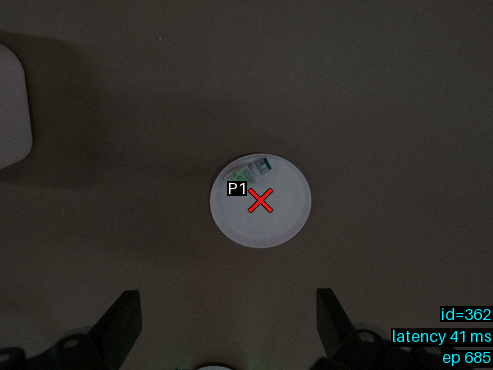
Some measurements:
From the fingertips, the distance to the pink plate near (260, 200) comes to 398 millimetres.
